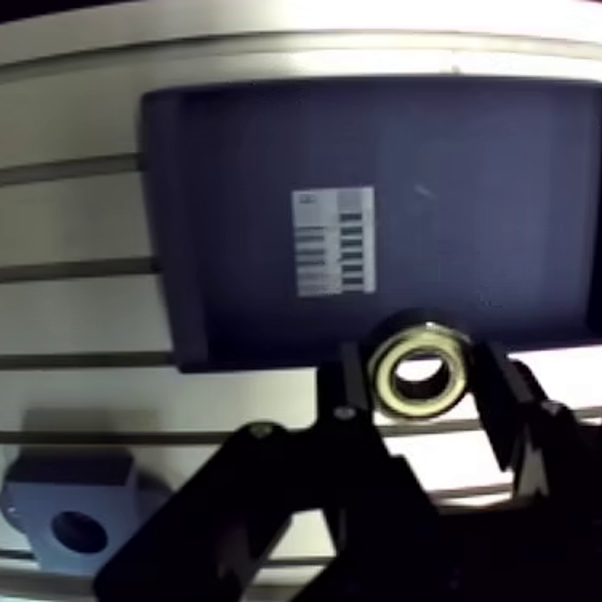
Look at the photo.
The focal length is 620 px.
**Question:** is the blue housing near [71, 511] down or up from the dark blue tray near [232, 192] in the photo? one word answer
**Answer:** down

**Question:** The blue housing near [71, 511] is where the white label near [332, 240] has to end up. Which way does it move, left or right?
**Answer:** left

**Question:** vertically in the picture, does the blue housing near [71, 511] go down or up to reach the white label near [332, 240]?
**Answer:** up

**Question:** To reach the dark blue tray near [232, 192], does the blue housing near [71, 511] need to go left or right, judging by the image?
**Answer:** right

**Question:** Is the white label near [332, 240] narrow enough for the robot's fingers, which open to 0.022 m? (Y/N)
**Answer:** N

